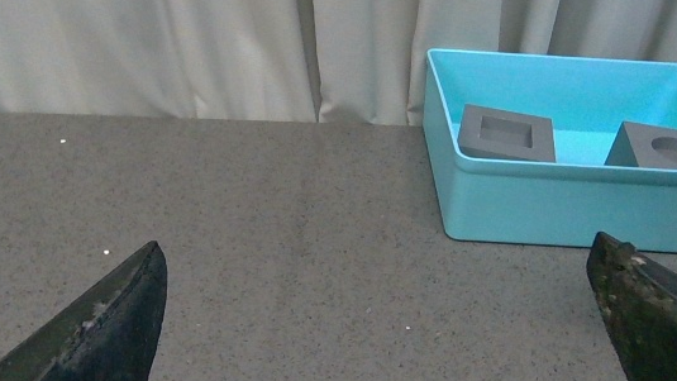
Give me the side offset to the blue box at pixel column 494, row 200, measured from the fingertips. In centimetres, please.
14.2 cm right
Distance from the jaw tips to the blue box at pixel column 494, row 200 along the approach axis? In centimetres, please.
29.2 cm
